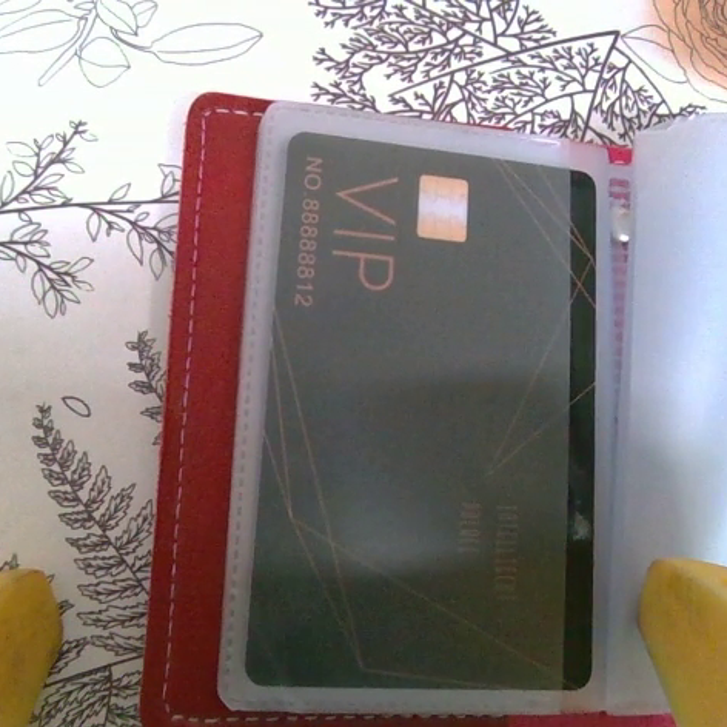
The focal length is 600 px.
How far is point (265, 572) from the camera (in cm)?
9.3
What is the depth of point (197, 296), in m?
0.10
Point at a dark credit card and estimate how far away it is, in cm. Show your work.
Pixel: (424, 538)
Endpoints: (417, 687), (442, 152)
Apparent size = √((442 − 417)² + (687 − 152)²) = 536 px
Real size ≈ 8.9 cm
Depth = focal length × real size / apparent size = 600 × 8.9 / 536 = 10.0 cm
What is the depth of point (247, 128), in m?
0.10
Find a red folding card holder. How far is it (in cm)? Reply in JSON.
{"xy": [180, 701], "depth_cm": 9.2}
